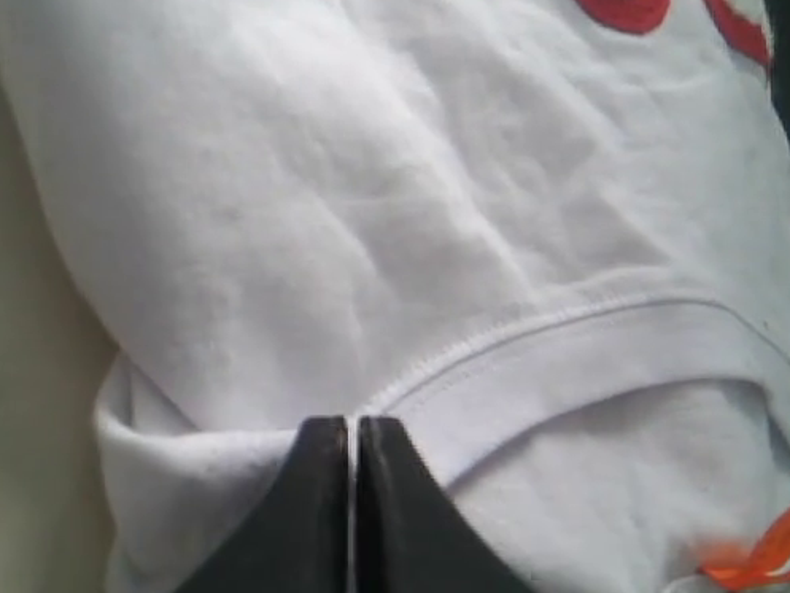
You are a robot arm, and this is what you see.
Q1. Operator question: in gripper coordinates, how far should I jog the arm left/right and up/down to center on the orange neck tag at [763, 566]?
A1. 7.6 cm right and 3.3 cm down

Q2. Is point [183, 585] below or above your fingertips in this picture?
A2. below

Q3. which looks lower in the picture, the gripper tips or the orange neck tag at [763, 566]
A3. the orange neck tag at [763, 566]

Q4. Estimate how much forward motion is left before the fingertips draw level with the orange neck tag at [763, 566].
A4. 1.9 cm

